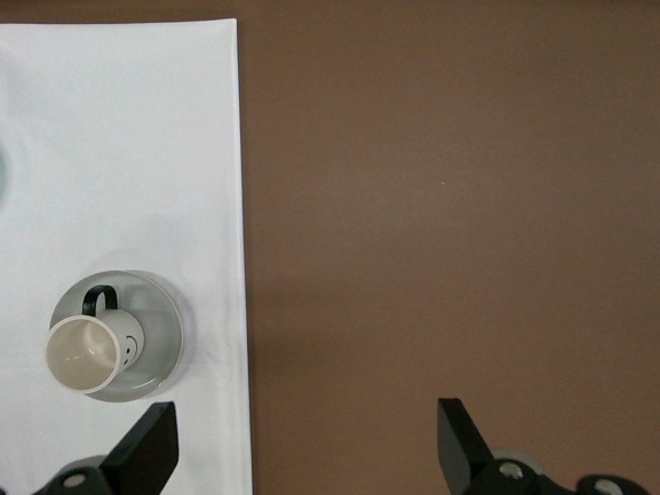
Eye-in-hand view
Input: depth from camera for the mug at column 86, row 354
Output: 606 millimetres
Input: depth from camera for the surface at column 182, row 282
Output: 632 millimetres
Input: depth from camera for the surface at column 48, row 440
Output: 641 millimetres
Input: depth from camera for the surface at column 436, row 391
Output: 635 millimetres
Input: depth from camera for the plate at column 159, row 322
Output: 626 millimetres
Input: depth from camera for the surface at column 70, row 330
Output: 568 millimetres
